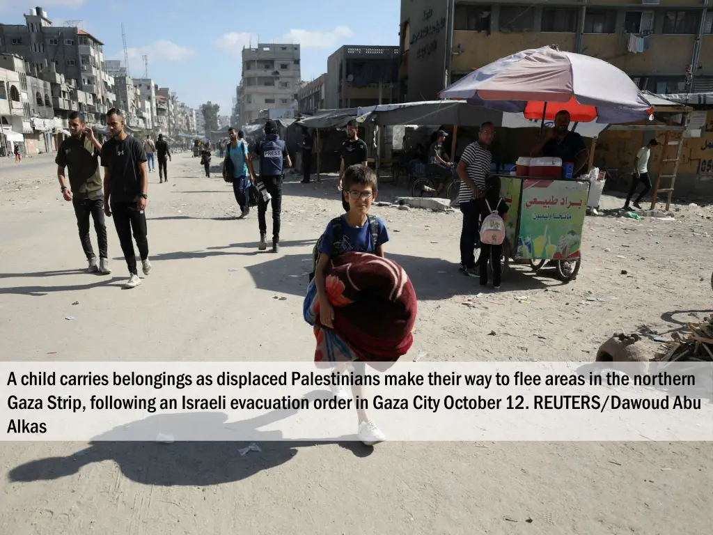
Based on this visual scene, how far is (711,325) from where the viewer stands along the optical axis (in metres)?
3.92

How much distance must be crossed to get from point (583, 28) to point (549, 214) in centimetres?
2265

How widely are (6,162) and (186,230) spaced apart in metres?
37.0

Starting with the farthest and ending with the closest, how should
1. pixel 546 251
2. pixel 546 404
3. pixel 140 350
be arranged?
pixel 546 251 → pixel 140 350 → pixel 546 404

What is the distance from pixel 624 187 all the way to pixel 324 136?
11.9 metres

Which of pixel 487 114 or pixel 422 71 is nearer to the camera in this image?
pixel 487 114

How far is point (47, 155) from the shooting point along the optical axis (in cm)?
5275

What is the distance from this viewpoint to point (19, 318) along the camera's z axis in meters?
4.77

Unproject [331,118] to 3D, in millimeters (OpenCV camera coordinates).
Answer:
(-886, -5351, 17859)

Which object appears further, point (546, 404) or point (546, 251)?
point (546, 251)

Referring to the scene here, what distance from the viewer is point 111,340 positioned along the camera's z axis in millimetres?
4250

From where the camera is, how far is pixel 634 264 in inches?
292

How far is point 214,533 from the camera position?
2223 mm

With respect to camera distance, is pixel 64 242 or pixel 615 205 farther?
pixel 615 205

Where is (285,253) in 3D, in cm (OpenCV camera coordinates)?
(-108, -21, 757)

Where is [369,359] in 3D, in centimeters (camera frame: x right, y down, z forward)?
(7, 47, 257)

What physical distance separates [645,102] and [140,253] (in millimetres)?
6457

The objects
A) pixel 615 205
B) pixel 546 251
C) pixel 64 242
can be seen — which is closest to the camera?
pixel 546 251

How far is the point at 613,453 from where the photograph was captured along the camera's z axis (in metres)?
2.87

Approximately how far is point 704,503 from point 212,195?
14752 mm

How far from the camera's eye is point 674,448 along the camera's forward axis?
2.92m

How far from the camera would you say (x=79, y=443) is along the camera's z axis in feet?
9.42

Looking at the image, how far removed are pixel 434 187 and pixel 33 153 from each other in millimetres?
59090
